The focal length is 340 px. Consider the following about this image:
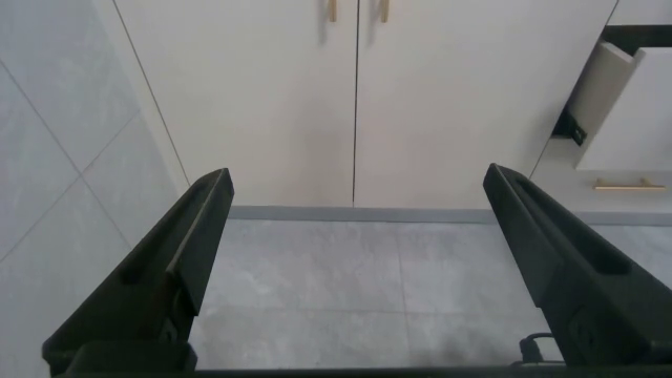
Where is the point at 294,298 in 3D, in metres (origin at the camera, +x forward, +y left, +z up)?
(0.858, 0.103, -0.268)

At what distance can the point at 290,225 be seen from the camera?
1.018 m

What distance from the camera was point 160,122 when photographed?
28.95 inches

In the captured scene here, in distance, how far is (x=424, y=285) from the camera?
2.876 ft

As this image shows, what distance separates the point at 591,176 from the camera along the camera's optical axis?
31.50 inches

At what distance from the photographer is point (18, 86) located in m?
0.439

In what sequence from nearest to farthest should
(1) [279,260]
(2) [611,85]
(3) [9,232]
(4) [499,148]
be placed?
(3) [9,232]
(2) [611,85]
(4) [499,148]
(1) [279,260]

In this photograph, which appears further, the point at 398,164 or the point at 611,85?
the point at 398,164

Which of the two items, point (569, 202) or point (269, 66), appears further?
point (569, 202)

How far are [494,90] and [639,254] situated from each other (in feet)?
2.280

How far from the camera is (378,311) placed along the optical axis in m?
0.830

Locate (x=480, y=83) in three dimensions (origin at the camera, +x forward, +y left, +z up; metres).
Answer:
(0.648, -0.277, 0.208)

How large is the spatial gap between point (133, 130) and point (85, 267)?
0.282 meters

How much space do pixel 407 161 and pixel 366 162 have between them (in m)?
0.094

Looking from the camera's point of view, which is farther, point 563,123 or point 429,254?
point 429,254

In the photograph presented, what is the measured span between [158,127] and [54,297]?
15.30 inches

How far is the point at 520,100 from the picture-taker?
669 mm

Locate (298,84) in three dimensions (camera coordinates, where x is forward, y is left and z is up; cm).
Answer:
(66.2, 7.1, 20.9)

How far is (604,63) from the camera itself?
1.938ft

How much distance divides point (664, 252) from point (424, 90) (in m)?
0.856

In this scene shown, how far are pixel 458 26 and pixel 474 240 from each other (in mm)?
605

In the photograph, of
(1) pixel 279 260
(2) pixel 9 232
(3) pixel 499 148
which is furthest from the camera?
(1) pixel 279 260

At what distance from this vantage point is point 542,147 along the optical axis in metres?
0.746
